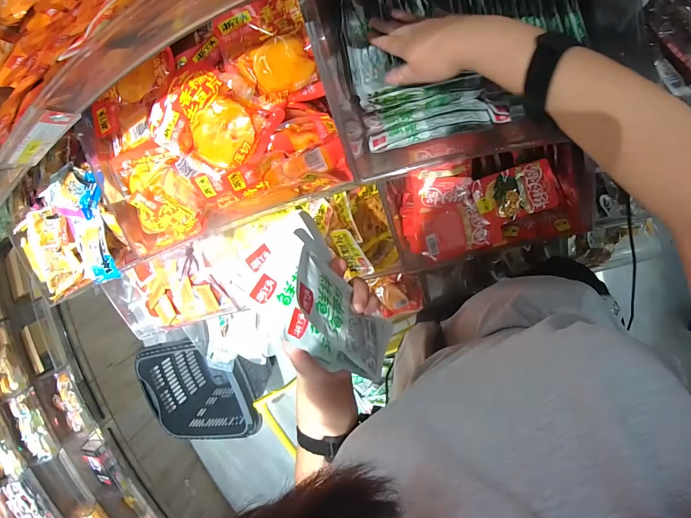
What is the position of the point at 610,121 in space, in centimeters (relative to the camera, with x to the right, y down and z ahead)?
(16.1, -9.4, 18.1)

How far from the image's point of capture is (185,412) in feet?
4.391

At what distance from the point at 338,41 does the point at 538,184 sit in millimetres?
351

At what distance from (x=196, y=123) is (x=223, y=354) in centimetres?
67.9

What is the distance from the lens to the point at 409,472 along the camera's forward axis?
20.0 centimetres

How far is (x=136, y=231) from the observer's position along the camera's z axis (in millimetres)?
433

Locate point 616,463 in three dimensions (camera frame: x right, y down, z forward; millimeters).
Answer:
(128, 101, 125)

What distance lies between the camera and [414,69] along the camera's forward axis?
1.010 ft

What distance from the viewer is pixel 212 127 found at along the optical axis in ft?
1.073

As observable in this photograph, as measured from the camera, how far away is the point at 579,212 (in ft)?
1.635

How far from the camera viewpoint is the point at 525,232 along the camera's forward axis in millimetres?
525

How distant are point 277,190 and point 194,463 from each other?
2.142m

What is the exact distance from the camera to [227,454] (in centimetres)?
164.4

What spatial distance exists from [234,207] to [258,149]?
61 mm

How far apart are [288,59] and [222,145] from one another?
10.1 cm

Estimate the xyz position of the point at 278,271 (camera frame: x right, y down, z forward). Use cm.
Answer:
(-5.2, 0.9, 28.1)

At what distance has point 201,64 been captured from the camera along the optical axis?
1.033 ft
